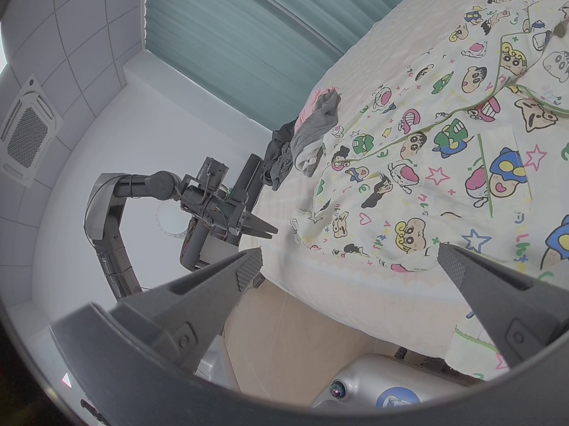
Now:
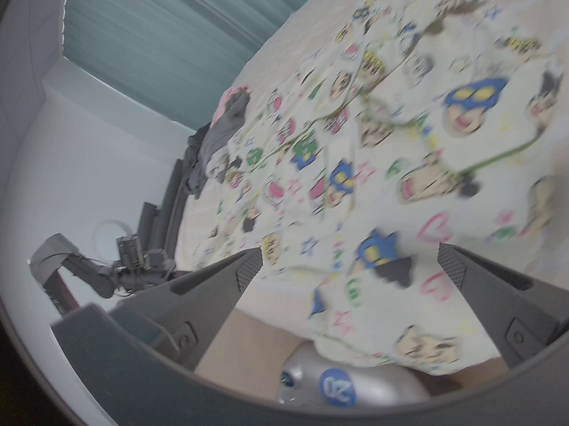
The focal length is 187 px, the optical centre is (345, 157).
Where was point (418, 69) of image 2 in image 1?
[564, 64]
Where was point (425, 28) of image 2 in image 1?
[553, 28]
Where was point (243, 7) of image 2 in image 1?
[326, 16]
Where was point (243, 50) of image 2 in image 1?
[324, 58]
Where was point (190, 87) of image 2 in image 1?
[270, 90]
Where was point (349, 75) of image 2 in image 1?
[482, 68]
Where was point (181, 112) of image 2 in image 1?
[260, 112]
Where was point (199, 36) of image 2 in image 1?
[283, 43]
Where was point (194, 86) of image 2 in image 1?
[275, 89]
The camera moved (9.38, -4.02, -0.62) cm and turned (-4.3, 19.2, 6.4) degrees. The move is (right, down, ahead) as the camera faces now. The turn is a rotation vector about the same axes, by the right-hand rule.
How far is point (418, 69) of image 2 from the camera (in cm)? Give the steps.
Match in image 1: (564, 64)
Lens distortion: too large to triangulate
Depth ≈ 18.4 cm
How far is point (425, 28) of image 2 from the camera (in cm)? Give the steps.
Match in image 1: (553, 28)
Lens distortion: too large to triangulate
Depth ≈ 18.3 cm
